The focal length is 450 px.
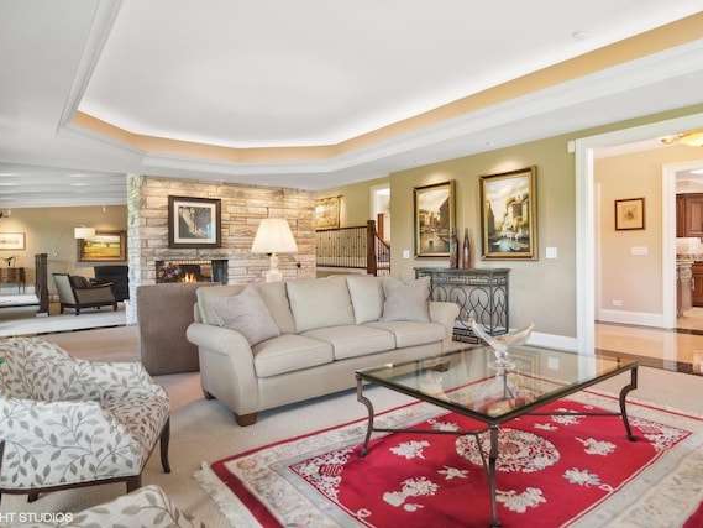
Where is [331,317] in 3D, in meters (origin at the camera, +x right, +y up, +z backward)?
(-0.17, -0.47, -3.95)

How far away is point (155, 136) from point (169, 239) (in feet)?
5.27

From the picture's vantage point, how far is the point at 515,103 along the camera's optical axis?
4.23 metres

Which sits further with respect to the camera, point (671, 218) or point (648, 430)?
point (671, 218)

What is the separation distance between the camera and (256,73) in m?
4.27

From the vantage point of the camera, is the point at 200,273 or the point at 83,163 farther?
the point at 200,273

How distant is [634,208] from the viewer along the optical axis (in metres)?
6.53

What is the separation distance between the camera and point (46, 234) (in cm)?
1290

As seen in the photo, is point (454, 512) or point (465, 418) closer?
point (454, 512)

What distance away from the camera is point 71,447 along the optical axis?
1.67m

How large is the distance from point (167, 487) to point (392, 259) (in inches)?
210

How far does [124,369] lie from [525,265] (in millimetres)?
4504

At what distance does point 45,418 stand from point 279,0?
2759mm

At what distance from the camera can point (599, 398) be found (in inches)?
127

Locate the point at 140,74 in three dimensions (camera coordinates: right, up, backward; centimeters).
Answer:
(-197, 176, -424)

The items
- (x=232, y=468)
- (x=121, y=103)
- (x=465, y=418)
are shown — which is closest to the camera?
(x=232, y=468)

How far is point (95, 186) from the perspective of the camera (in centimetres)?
940

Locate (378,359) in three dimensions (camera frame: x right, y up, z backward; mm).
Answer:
(222, -766, -3590)

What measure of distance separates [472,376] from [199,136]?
5.44 meters

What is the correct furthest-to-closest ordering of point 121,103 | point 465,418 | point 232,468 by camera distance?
point 121,103 → point 465,418 → point 232,468

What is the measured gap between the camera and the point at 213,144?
22.5 feet

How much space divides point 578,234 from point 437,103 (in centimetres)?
213

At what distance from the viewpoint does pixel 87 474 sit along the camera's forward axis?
169cm
